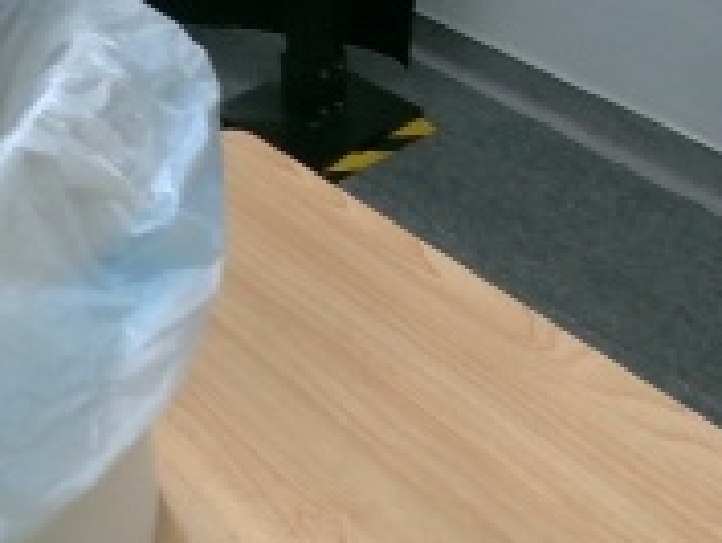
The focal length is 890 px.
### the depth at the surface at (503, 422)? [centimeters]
It's roughly 45.1 cm from the lens.

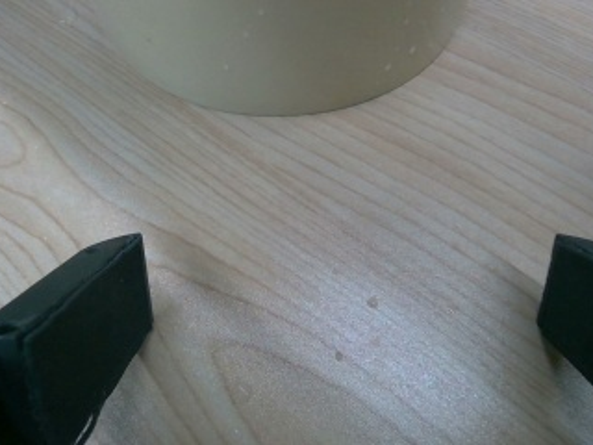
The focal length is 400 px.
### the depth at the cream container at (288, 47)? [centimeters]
It's roughly 10.2 cm from the lens.

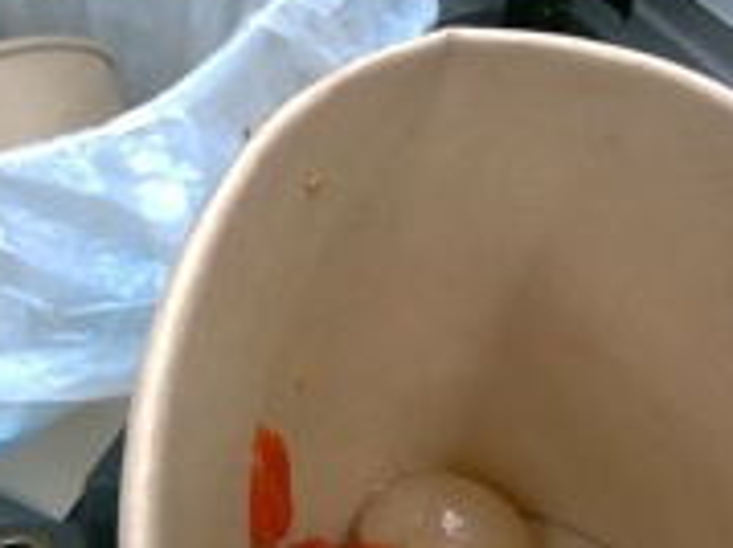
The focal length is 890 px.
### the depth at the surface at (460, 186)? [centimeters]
It's roughly 11.6 cm from the lens.

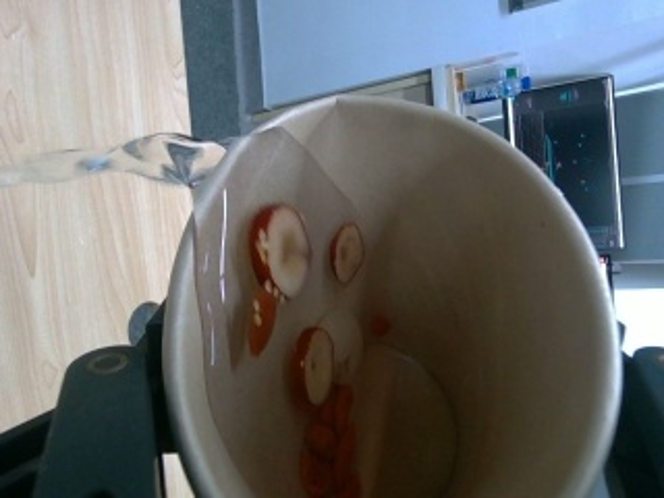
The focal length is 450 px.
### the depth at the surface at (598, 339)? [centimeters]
It's roughly 7.1 cm from the lens.

